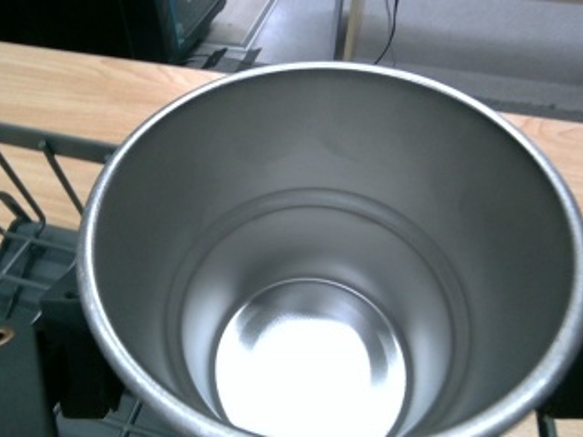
<question>Quick one: how much further out is the surface at (511, 104) than the surface at (153, 212)? No need to be exact.</question>
<answer>136 cm</answer>
<question>What's the camera's distance to the surface at (97, 70)? No need to be exact.</question>
<answer>35 cm</answer>
<question>What's the length of the vector from the surface at (44, 19) to the surface at (79, 142)? No need to be exact.</question>
<answer>129 cm</answer>
<question>Find the distance between the surface at (378, 95) and the camera. No need to be exact.</question>
<answer>7 cm</answer>
<question>From this vantage point, how far off is the surface at (44, 19)? No need to be exact.</question>
<answer>111 cm</answer>
